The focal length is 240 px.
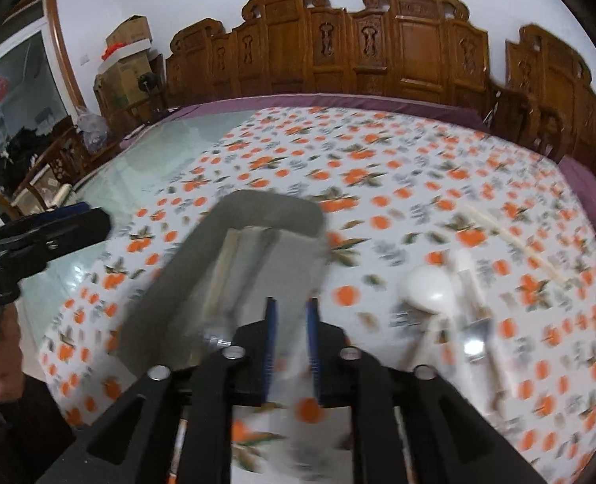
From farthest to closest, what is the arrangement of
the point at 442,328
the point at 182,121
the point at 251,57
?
the point at 251,57 > the point at 182,121 > the point at 442,328

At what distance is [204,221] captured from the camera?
0.769 feet

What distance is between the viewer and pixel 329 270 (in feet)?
0.773

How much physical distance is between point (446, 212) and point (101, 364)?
0.454 metres

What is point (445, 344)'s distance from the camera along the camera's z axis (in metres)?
0.166

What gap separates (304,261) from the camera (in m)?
0.244

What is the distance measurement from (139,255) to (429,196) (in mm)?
407

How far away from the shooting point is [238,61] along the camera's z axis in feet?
3.761

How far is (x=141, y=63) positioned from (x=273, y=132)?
1.793 metres

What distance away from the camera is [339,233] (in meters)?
0.266

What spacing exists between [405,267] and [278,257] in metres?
0.130

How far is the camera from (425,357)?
16.3 cm

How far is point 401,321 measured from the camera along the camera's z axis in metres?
0.189

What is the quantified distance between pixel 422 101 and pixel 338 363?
1.199 metres

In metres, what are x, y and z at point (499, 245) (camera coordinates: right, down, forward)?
(0.244, 0.003, 0.220)

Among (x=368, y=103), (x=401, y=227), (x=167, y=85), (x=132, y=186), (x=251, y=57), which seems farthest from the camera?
(x=167, y=85)

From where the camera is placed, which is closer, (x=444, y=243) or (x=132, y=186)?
(x=444, y=243)

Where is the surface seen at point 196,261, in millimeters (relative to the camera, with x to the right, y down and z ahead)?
(-104, 19, 233)

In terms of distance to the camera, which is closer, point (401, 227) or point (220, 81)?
point (401, 227)

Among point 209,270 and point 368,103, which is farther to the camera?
point 368,103

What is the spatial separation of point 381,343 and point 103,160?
1.931m

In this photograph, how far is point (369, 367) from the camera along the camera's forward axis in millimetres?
70

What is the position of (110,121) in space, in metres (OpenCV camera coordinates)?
(-1.341, -0.882, 1.206)
